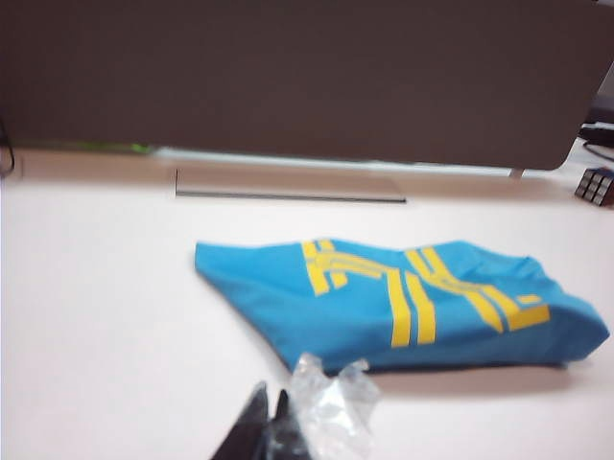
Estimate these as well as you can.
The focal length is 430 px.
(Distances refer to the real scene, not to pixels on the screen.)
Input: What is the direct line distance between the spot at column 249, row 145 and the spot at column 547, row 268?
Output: 49.7cm
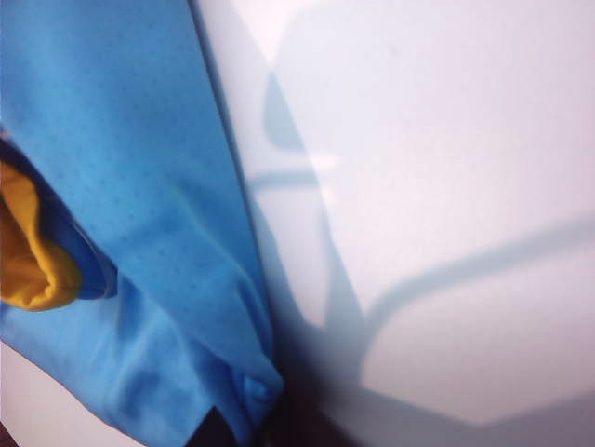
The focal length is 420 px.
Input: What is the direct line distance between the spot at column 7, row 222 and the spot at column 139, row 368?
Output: 6.4cm
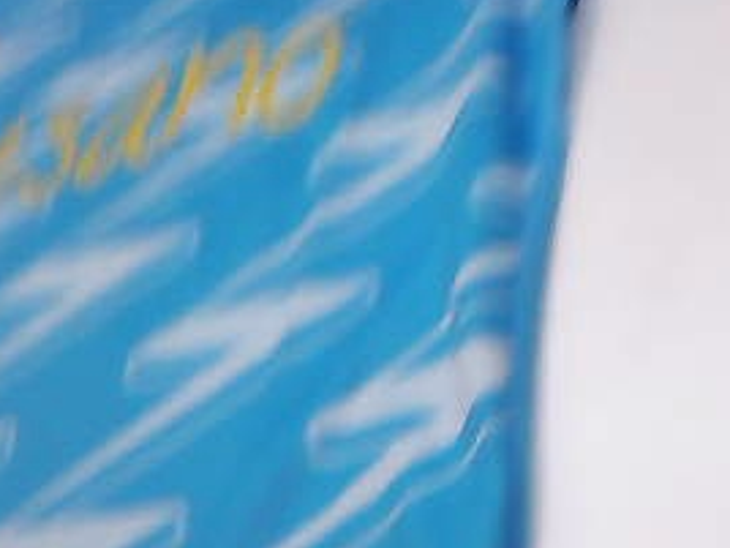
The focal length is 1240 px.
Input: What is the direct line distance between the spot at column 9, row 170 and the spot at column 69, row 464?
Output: 17.6cm
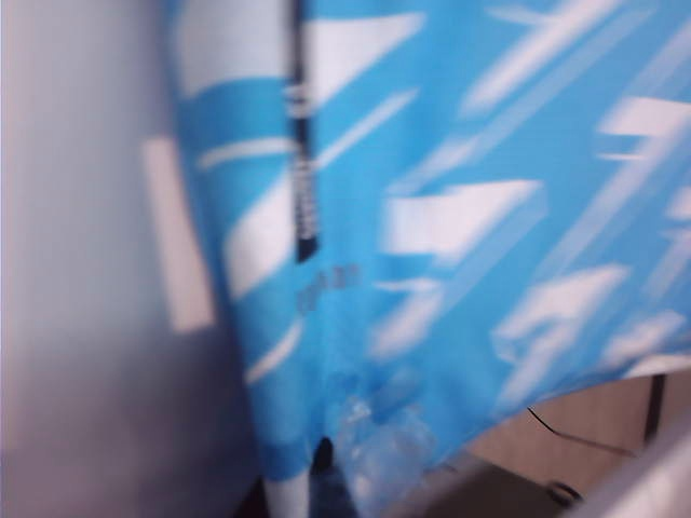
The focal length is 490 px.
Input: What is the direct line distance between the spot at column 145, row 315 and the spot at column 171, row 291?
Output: 0.7cm
